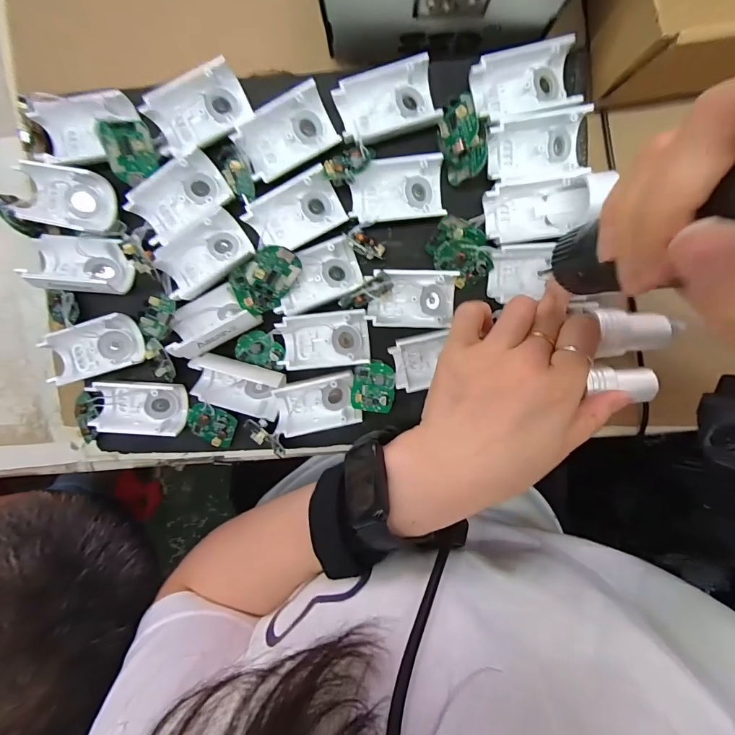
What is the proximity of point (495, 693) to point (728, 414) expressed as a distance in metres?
0.165

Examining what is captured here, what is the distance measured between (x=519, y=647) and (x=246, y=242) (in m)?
0.280

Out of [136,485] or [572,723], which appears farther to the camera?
[136,485]

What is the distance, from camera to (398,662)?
7.22 inches

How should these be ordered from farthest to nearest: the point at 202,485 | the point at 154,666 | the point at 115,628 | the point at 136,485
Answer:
the point at 202,485, the point at 136,485, the point at 115,628, the point at 154,666

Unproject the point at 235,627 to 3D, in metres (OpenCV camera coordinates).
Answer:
(-0.080, 0.157, 0.247)

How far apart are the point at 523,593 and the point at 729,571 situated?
0.550 m

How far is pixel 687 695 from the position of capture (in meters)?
0.178

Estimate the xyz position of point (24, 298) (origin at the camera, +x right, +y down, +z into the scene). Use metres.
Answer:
(-0.252, -0.051, 0.300)

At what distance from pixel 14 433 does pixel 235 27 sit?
0.353 metres

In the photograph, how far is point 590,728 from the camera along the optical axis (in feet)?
0.591

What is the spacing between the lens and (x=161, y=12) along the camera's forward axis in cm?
27.5

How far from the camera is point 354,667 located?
174mm

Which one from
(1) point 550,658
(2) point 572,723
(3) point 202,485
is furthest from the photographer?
(3) point 202,485

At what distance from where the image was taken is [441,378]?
21.8 centimetres

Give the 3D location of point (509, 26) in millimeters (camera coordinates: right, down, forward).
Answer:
(78, -188, 226)

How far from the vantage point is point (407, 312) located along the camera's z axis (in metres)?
0.272

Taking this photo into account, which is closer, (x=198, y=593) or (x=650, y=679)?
(x=650, y=679)

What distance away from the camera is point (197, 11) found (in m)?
0.292

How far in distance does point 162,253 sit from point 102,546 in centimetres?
20.3

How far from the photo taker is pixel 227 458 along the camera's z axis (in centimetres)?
30.9

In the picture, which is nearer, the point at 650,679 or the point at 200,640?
the point at 650,679

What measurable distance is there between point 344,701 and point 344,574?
67mm
